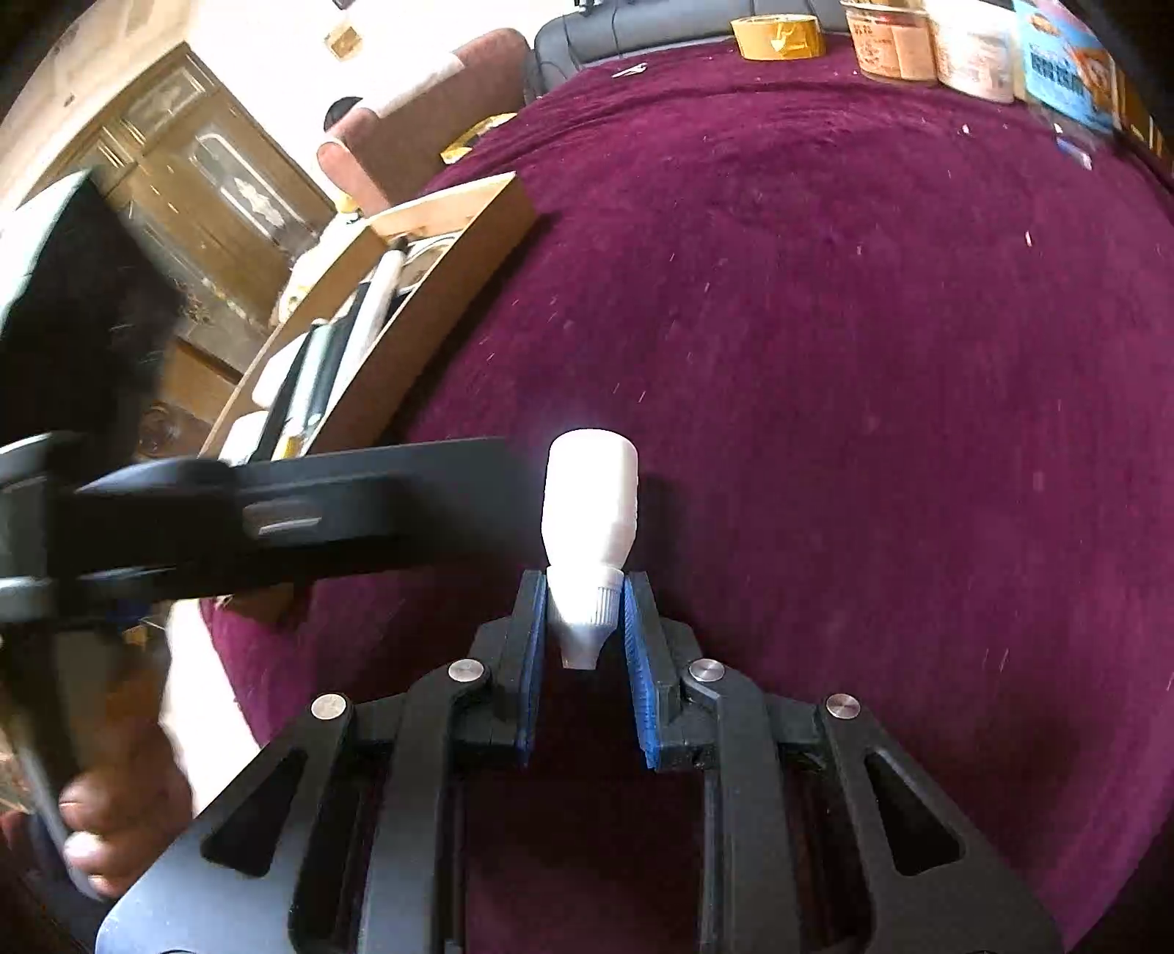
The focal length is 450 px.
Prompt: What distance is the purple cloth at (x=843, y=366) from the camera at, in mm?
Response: I'd estimate 131 mm.

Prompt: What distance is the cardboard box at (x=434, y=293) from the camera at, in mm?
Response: I'd estimate 219 mm.

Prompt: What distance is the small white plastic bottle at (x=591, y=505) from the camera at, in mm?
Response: I'd estimate 115 mm.

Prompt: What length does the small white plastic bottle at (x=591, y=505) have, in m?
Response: It's 0.06 m long.

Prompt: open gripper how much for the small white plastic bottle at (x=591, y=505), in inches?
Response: It's about 1 in across.

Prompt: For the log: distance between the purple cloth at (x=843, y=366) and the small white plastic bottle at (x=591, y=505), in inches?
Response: My estimate is 4 in.

